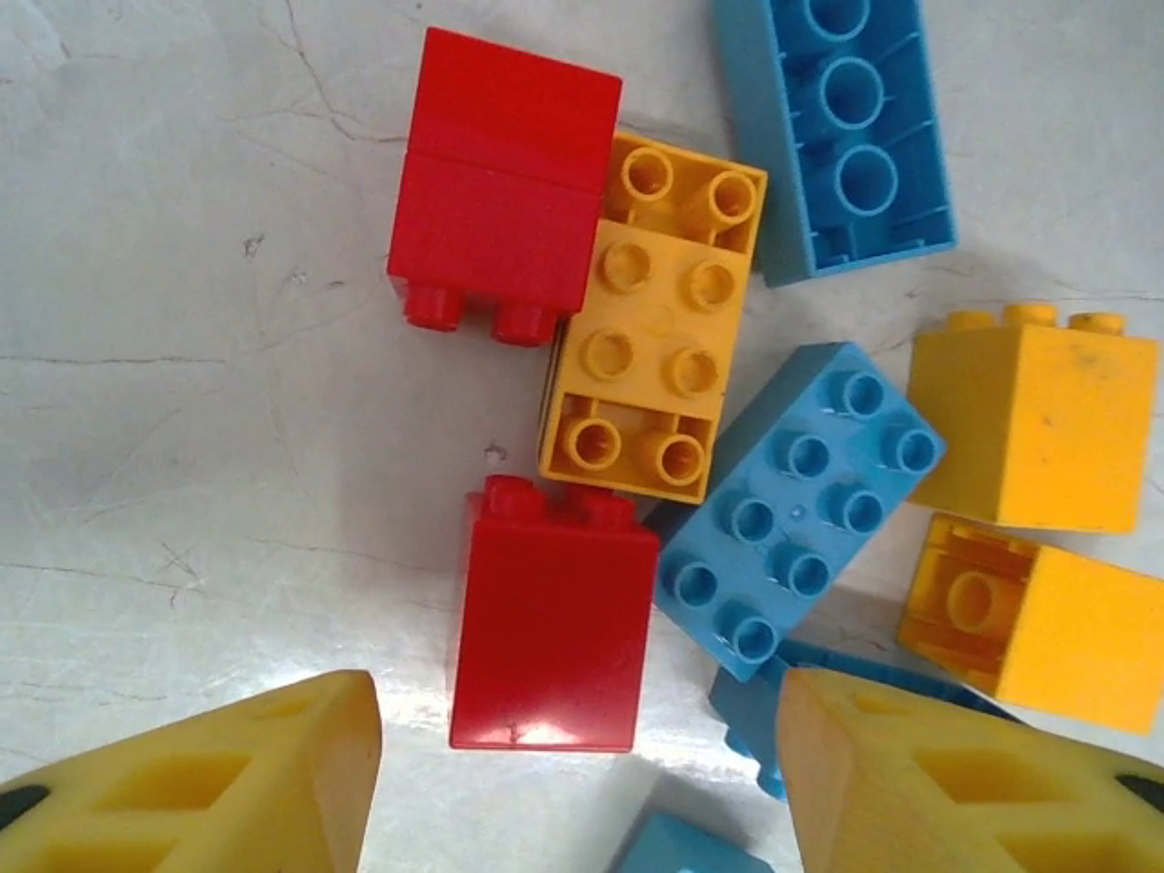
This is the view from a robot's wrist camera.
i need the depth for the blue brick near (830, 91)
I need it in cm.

13.6 centimetres.

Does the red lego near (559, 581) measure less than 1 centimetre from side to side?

No.

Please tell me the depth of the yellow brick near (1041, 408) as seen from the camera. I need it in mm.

133 millimetres.

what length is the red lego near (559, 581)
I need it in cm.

4.7 centimetres.

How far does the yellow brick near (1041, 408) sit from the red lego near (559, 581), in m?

0.096 metres.

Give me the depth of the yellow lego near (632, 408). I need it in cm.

13.3 centimetres.

